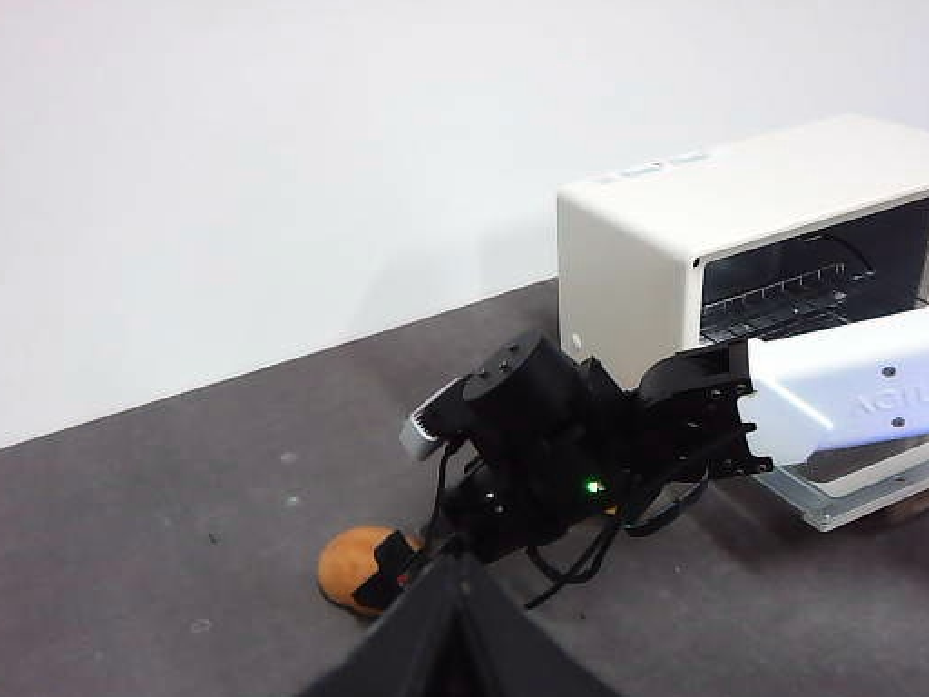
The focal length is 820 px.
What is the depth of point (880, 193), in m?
0.669
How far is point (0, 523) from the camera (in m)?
0.751
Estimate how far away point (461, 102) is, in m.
0.919
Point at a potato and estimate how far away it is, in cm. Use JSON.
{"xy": [352, 565], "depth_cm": 59.1}
